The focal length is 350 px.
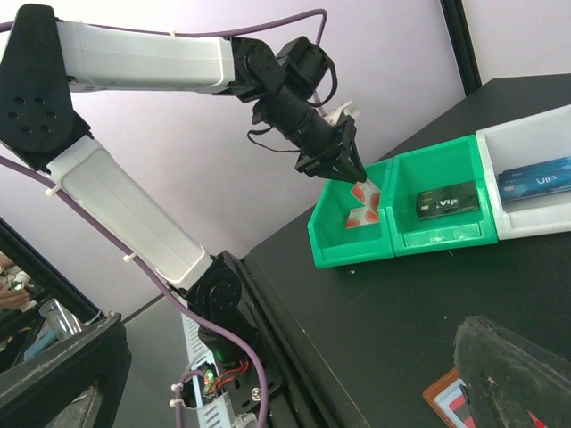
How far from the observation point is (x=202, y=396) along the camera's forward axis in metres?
0.463

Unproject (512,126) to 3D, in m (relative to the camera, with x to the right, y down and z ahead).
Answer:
(0.316, -0.122, 0.473)

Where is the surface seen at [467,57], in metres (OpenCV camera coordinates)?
(0.441, -0.376, 0.823)

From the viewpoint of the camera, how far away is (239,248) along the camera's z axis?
0.786 metres

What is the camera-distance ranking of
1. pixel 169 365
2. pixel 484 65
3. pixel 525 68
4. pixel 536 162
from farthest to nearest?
pixel 484 65 > pixel 525 68 > pixel 169 365 > pixel 536 162

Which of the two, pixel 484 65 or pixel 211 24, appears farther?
pixel 484 65

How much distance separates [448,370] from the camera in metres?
0.337

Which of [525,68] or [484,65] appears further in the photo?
[484,65]

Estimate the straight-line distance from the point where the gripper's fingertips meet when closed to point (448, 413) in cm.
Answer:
28.6

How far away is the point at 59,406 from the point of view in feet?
0.224

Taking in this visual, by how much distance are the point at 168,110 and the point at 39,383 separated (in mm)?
656

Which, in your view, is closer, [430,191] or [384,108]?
[430,191]

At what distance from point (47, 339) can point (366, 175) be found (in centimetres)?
79.5

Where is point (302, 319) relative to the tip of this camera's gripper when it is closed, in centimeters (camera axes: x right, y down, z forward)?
(2.7, 11.4, 39.6)

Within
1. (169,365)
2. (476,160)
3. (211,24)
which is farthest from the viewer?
(211,24)

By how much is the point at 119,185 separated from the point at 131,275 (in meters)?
0.428

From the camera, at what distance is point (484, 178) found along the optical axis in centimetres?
41.4

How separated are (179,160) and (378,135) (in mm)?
460

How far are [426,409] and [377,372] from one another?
0.204ft

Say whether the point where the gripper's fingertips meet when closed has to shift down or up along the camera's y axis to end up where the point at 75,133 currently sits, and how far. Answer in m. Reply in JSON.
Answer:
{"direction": "up", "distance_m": 0.110}

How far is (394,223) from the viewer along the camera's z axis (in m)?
0.458

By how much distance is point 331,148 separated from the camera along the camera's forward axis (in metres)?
0.495

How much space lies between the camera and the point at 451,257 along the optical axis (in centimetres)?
44.9

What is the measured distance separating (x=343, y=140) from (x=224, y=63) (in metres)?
0.186

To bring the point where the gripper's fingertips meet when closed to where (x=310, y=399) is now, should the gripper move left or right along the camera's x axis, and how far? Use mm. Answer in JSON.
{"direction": "right", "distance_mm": 29}

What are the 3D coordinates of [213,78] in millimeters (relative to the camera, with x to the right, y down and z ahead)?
(-79, -158, 402)

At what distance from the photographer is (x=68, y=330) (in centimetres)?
71.2
